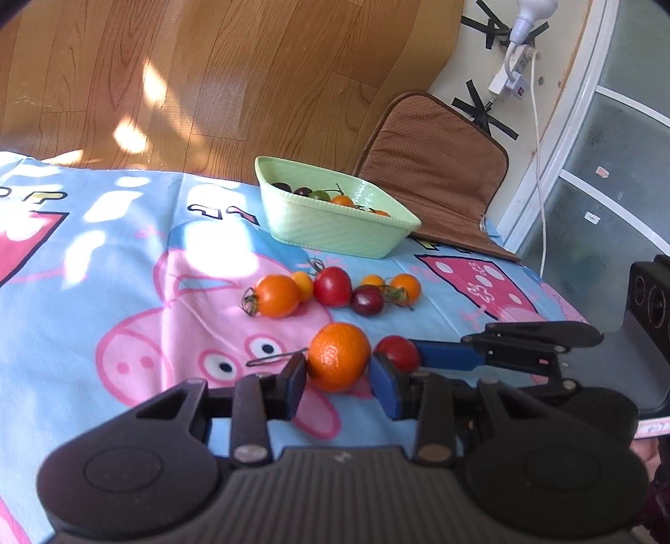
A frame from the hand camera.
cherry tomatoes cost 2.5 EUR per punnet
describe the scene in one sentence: A black gripper is reaching for a round orange fruit beside some small tomatoes on a blue cartoon-print cloth, with a container, a brown chair and a wooden floor behind.
I'd like the distance from the camera to the spot at pixel (198,356). 0.153 m
What's the camera depth reading for the mandarin at (339,356)? 0.148 m
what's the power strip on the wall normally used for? plugging in electrical devices
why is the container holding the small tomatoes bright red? It isn't, it's pale green.
the green basket at (330,228) vs the spot at pixel (530,166), which is further away the spot at pixel (530,166)
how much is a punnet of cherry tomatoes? 2.5 EUR
